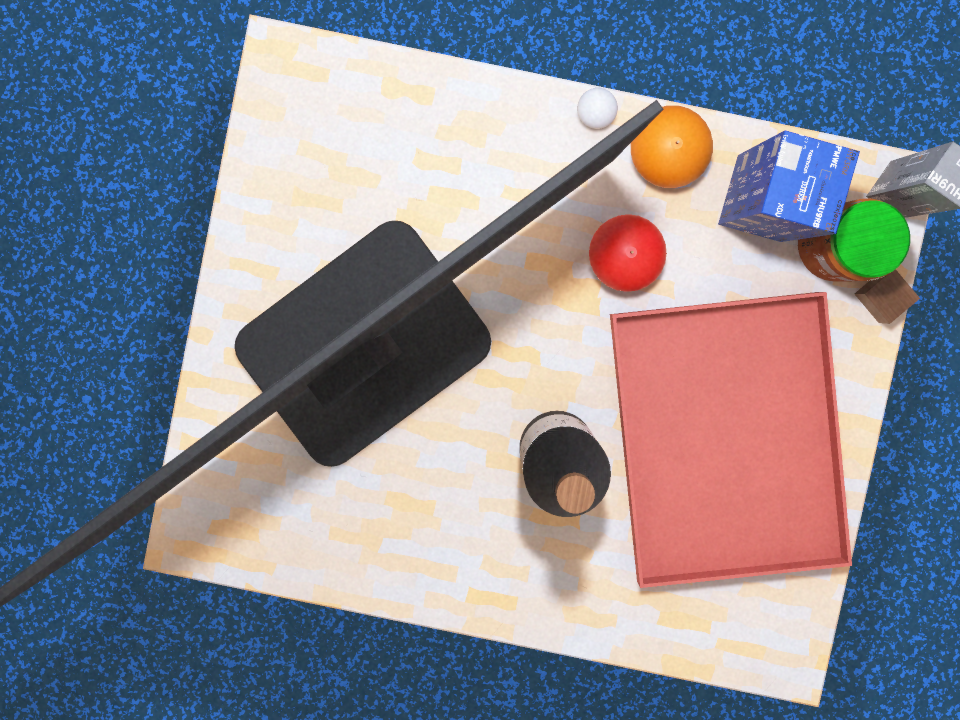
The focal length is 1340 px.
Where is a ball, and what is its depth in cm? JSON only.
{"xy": [597, 108], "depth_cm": 129.1}
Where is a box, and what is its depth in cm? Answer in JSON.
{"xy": [921, 182], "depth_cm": 116.2}
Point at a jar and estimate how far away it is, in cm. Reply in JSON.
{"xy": [859, 244], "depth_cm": 120.1}
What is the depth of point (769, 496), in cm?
134.8
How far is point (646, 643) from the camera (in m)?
1.360
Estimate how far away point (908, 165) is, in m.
1.247
